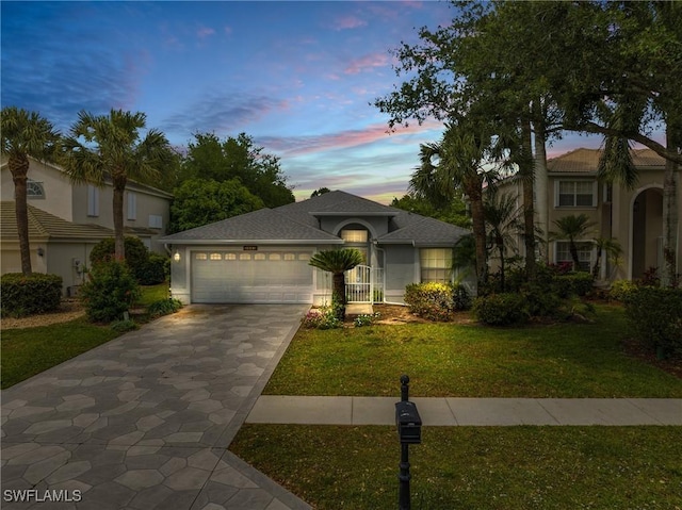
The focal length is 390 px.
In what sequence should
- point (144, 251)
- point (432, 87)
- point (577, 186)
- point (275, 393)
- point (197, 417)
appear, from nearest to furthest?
point (197, 417)
point (275, 393)
point (432, 87)
point (577, 186)
point (144, 251)

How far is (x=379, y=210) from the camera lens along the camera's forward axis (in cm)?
1859

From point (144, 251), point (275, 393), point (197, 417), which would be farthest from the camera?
point (144, 251)

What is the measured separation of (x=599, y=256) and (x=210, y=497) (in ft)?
67.4

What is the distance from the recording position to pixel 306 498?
412 cm

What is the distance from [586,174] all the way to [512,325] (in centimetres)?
1146

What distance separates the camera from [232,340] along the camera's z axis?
1115 centimetres

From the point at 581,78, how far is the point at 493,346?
648 cm

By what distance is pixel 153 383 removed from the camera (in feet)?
25.2

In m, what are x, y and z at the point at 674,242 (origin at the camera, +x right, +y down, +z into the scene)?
(12.58, -0.48, 14.90)

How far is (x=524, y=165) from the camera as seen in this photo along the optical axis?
12773 millimetres

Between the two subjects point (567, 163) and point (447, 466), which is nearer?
point (447, 466)

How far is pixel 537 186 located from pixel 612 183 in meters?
4.00

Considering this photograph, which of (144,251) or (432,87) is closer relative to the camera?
(432,87)

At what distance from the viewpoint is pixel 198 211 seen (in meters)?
31.5

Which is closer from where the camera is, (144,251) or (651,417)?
(651,417)

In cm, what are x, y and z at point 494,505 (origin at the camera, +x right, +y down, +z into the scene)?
(155, 253, 398)

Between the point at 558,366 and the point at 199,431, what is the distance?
24.3ft

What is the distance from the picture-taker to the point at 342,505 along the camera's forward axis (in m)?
4.01

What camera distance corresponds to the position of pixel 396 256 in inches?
665

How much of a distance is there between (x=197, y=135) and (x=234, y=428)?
42544 millimetres

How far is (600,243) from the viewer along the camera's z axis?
725 inches

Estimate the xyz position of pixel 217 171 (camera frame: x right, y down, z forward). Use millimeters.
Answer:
(-12553, -8477, 40219)
